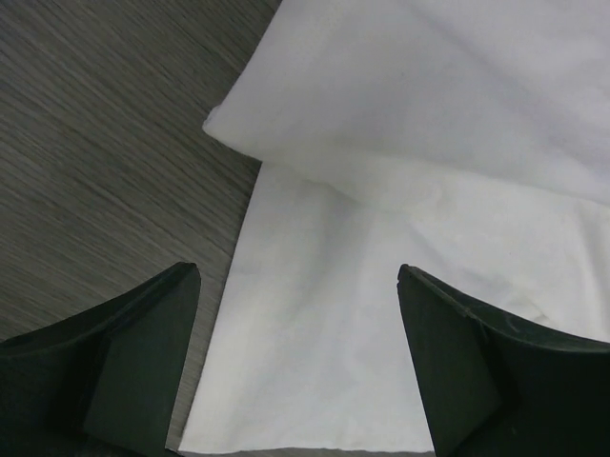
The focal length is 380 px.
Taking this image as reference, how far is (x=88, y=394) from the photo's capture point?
0.074m

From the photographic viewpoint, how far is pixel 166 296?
4.59 inches

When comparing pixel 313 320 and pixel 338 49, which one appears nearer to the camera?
pixel 338 49

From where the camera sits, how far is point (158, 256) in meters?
0.189

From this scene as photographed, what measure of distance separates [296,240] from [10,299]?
145 millimetres

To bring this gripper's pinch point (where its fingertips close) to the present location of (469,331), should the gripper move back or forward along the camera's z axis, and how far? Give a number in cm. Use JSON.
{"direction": "back", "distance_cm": 6.0}

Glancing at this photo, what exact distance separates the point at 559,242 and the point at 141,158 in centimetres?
24.5

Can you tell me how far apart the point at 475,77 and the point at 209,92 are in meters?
0.130

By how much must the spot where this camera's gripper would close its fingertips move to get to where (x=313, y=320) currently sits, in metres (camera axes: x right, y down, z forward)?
(0.007, 0.034, 0.070)

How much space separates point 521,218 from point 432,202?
0.199 feet

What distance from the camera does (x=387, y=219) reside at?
20.5 cm

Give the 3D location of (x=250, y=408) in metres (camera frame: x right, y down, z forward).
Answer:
(-0.035, 0.112, 0.233)

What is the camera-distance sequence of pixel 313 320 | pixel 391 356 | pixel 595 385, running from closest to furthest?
1. pixel 595 385
2. pixel 313 320
3. pixel 391 356

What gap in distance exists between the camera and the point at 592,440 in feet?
0.185

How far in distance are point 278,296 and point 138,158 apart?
10.1 centimetres

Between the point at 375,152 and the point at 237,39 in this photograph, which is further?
the point at 375,152

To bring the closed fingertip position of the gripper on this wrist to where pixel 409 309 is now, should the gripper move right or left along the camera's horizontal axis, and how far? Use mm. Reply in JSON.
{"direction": "right", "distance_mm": 42}

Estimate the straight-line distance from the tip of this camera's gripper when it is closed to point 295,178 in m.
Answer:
0.058

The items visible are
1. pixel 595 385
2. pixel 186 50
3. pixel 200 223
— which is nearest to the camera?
pixel 595 385

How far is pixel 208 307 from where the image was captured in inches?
8.03

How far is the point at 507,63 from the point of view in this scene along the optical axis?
18.6 centimetres

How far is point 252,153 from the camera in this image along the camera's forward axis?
0.589 ft

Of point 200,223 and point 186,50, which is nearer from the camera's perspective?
point 186,50

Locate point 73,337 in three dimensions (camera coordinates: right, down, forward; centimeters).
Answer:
(-4.9, 2.3, 7.8)

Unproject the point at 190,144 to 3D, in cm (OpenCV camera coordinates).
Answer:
(-5.4, -4.0, 17.3)

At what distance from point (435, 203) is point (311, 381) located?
0.132m

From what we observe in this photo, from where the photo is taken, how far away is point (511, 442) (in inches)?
2.95
